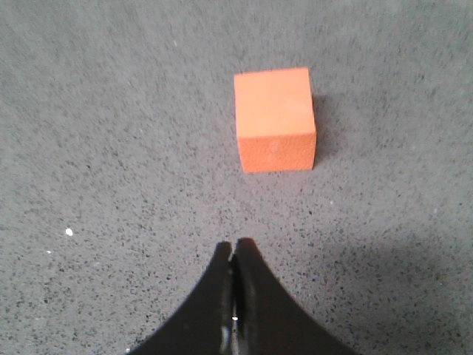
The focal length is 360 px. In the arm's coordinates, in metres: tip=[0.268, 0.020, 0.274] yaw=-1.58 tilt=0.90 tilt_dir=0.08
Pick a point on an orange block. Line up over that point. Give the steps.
Orange block: at (275, 117)
Spot straight below the gripper: (272, 331)
Gap right in the image ≈ 0.015 m
Gap up in the image ≈ 0.138 m
Image right, in the arm's axes = (cos(yaw), sin(yaw)) = (cos(-1.58), sin(-1.58)) = (-0.009, -1.000)
Image up, in the arm's axes = (-sin(yaw), cos(yaw)) = (1.000, -0.009)
Move = gap right × image right + gap up × image up = 0.015 × (-0.009, -1.000) + 0.138 × (1.000, -0.009) = (0.138, -0.016) m
New position = tip + move = (0.268, 0.020) + (0.138, -0.016) = (0.406, 0.004) m
Length of the move = √(0.138² + (-0.016)²) = 0.139 m
Lined up to begin with (within 0.02 m)? 0.139 ≥ 0.02, so no
